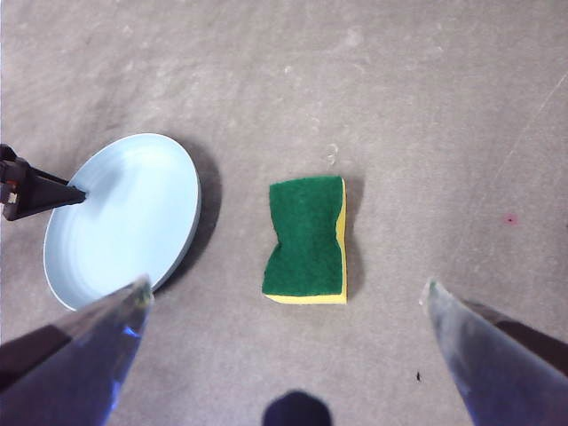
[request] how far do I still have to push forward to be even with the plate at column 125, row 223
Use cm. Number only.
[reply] 30.0
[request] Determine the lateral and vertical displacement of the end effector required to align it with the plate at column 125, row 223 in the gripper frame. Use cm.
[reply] 18.0 left / 9.8 down
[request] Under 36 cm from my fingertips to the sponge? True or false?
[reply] True
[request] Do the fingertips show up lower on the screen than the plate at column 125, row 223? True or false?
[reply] True
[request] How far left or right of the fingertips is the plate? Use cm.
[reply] 18.0 left
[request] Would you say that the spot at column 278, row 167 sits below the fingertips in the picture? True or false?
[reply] False
